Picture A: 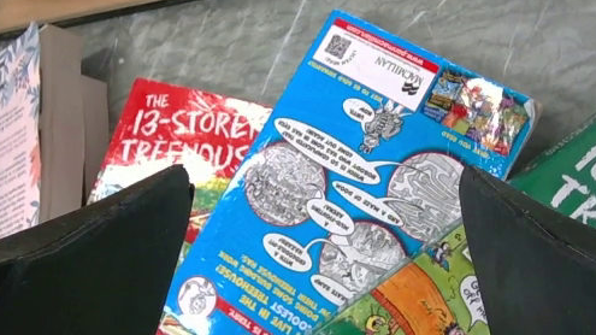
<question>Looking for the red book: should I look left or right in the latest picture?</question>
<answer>left</answer>
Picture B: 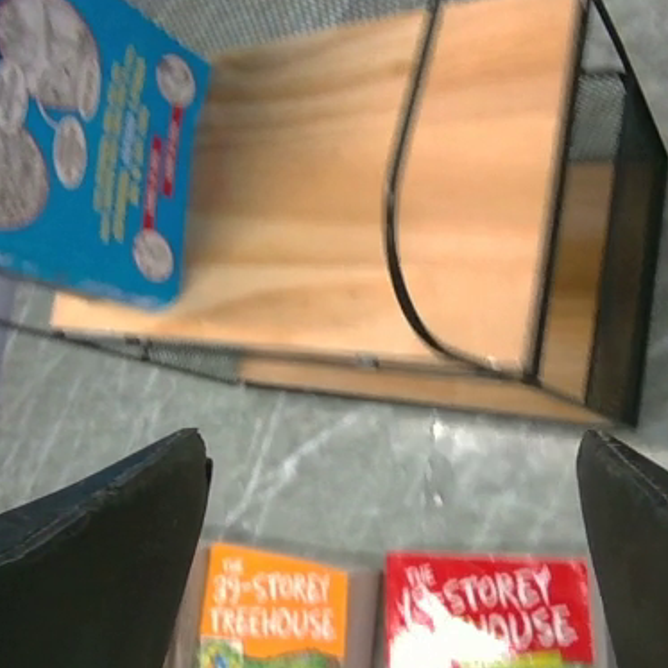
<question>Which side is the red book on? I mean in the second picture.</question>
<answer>right</answer>
